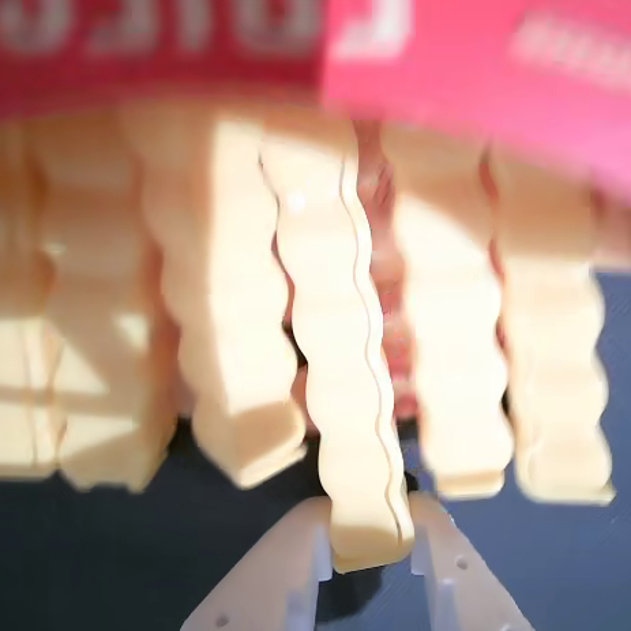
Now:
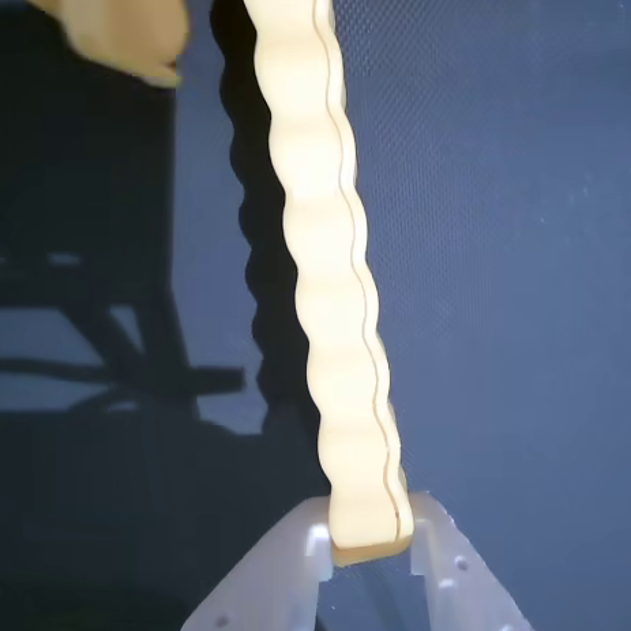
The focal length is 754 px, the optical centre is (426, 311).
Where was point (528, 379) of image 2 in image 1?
out of view
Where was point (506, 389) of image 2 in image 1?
out of view
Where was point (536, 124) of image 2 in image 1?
[525, 546]
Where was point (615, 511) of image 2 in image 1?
out of view
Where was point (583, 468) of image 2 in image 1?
out of view
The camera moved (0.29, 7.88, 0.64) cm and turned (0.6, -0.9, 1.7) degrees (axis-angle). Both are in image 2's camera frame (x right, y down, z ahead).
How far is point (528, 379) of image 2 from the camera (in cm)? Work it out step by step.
Same point in image 1: out of view, so can't triangulate
Depth ~ 13.9 cm
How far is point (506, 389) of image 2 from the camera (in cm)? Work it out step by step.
Same point in image 1: out of view, so can't triangulate
Depth ~ 13.9 cm
